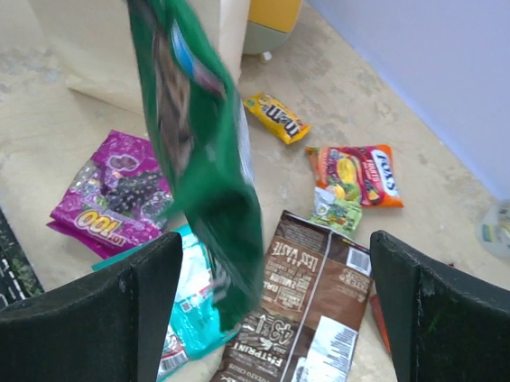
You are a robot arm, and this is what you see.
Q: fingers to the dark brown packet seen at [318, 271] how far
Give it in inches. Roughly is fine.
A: 14 in
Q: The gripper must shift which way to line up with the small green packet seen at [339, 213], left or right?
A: right
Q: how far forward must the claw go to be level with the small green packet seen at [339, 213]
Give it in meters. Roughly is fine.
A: 0.24 m
